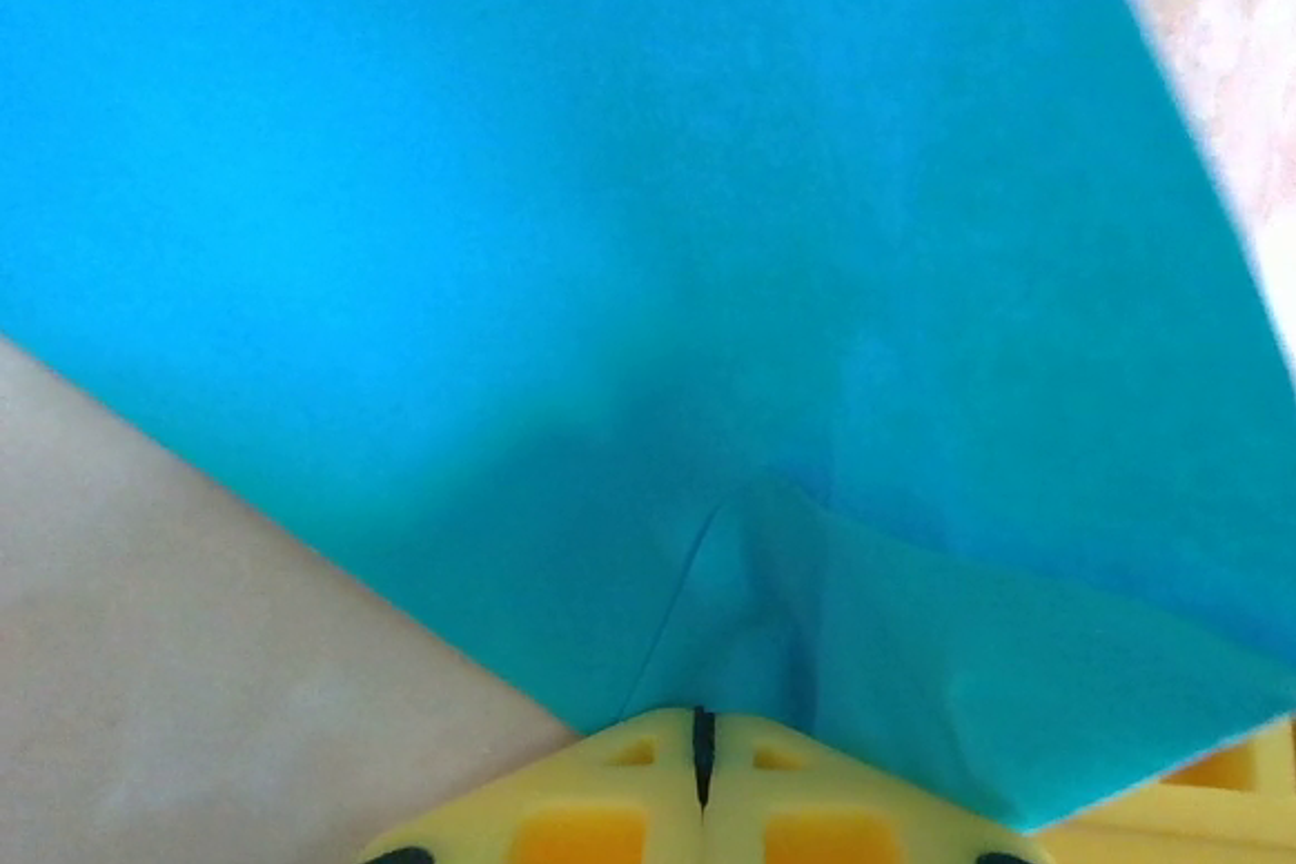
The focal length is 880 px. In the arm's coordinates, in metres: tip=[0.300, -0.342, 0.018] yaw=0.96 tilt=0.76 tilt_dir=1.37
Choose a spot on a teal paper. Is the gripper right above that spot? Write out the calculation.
Teal paper: at (724, 297)
Going straight down, the gripper lands at: (684, 746)
Error right in the picture ≈ 0.006 m
Error up in the picture ≈ 0.048 m
Picture right, in the arm's axes = (cos(yaw), sin(yaw)) = (cos(0.96), sin(0.96)) = (0.574, 0.819)
Picture up, in the arm's axes = (-sin(yaw), cos(yaw)) = (-0.819, 0.574)
Move = error right × picture right + error up × picture up = 0.006 × (0.574, 0.819) + 0.048 × (-0.819, 0.574) = (-0.036, 0.032) m
Goal = tip + move = (0.300, -0.342) + (-0.036, 0.032) = (0.264, -0.310) m
Length of the move = √((-0.036)² + 0.032²) = 0.048 m
Lined up (within 0.02 m)? 0.048 ≥ 0.02, so no
